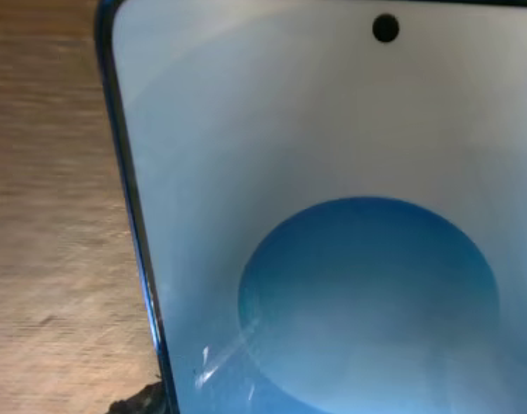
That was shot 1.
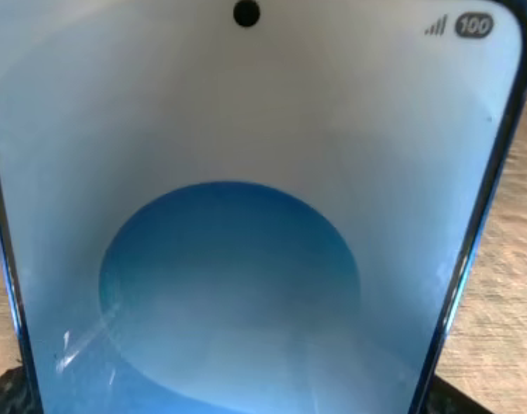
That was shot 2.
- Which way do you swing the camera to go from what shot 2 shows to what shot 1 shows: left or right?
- left
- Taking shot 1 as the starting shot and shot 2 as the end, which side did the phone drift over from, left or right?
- right
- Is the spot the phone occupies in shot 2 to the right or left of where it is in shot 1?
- left
